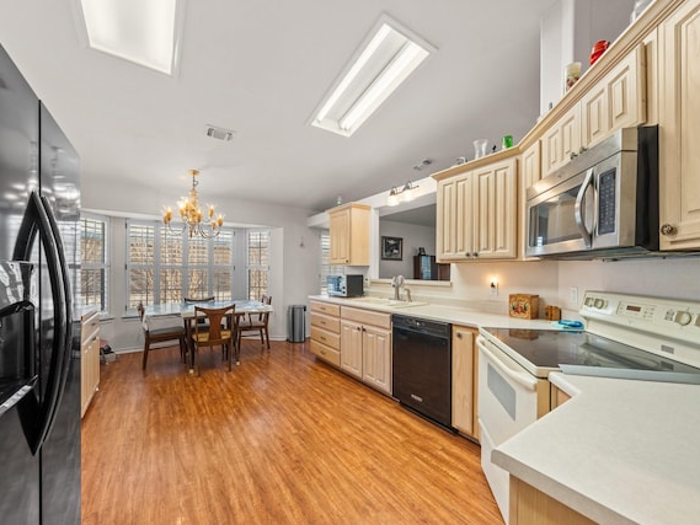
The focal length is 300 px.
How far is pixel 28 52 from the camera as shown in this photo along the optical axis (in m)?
1.82

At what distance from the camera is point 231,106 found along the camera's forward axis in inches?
99.1

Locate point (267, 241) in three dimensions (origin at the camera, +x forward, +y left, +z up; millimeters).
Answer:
(5617, 1574, 400)

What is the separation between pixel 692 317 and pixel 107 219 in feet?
19.4

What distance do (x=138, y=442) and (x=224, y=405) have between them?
717 mm

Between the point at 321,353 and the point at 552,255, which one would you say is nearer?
the point at 552,255

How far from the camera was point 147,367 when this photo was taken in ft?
12.3

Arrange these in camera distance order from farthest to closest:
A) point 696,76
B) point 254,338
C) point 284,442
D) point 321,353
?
point 254,338, point 321,353, point 284,442, point 696,76

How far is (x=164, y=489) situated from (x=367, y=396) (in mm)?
1787

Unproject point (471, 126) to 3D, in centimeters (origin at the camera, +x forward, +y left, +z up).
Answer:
(295, -118, 133)

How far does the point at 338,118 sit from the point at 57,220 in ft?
8.63

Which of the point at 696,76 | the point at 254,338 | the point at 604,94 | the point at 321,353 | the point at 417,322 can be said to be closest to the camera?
the point at 696,76

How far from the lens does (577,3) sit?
177cm

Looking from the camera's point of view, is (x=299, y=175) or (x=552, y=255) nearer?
(x=552, y=255)

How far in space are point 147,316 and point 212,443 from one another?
6.92ft

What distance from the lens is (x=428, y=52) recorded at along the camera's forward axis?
6.79 feet

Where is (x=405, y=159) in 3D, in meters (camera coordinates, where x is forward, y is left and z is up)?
(3.67, -0.67, 1.27)

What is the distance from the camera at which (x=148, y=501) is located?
1583mm

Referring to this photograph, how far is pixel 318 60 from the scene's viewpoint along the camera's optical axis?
2.09m

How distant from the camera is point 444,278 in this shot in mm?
4634

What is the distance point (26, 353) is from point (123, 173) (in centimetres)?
397

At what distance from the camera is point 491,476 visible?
1661 mm

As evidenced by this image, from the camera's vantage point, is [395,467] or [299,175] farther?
[299,175]
